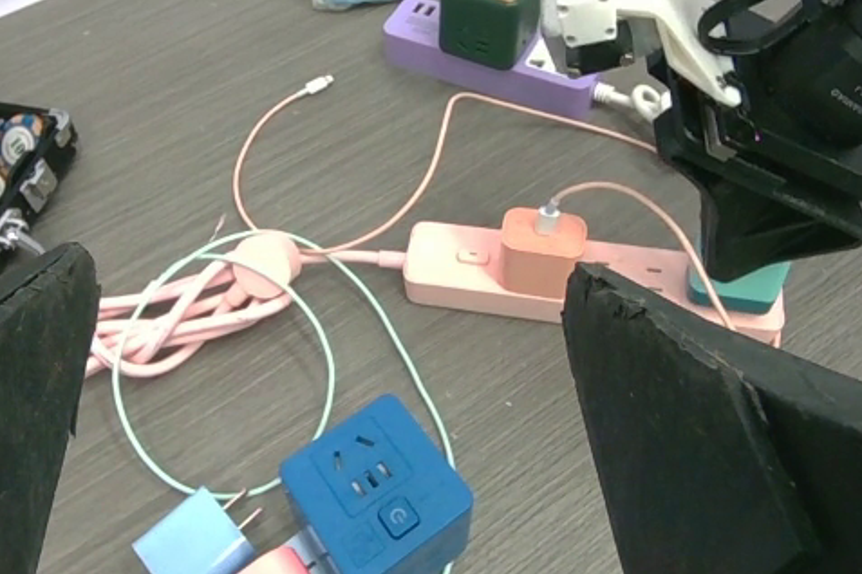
the pink power strip at (450, 251) distance along gripper axis: 17.8 centimeters
the plug at (382, 500) fingertip range: 19.1 centimeters
sideways alignment to the pink power strip at (450, 251): 6.4 centimeters right
